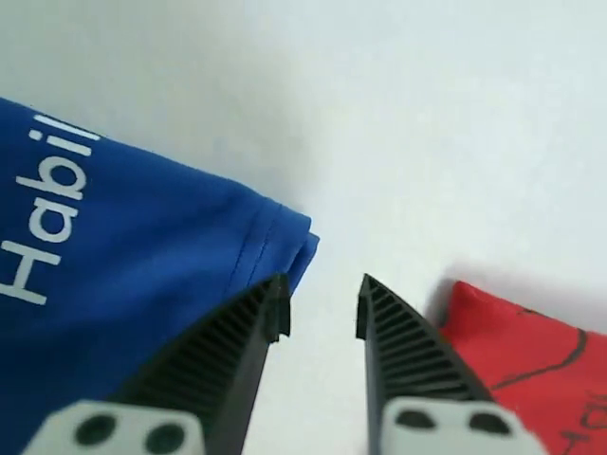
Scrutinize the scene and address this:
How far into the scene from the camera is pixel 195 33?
0.14 m

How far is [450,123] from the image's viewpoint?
156 mm

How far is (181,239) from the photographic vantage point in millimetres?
150

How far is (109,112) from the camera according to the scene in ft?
0.49

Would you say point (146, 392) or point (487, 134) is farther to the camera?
point (487, 134)

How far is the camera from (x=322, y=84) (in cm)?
15.0

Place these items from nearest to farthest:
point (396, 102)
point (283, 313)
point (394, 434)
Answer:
point (394, 434)
point (283, 313)
point (396, 102)

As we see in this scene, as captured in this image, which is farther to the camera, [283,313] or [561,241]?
[561,241]

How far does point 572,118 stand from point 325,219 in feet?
0.32

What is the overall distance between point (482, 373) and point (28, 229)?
6.77 inches

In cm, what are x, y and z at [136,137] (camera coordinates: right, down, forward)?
(-6.2, -3.2, 15.1)

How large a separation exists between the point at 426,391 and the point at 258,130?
4.11 inches

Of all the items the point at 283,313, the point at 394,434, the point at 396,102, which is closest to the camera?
the point at 394,434

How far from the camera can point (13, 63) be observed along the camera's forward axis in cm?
14.3

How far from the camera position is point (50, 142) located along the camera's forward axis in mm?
141

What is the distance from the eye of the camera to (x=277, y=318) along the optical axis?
0.12m

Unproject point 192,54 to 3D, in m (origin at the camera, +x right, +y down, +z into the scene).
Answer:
(-0.041, -0.059, 0.145)

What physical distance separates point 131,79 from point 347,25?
0.248ft

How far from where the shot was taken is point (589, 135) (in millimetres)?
159

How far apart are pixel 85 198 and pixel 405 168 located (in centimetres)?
11.3

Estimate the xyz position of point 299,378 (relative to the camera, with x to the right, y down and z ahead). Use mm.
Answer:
(-5, 63, 180)

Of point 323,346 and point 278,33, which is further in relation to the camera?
point 323,346

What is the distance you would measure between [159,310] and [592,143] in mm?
171
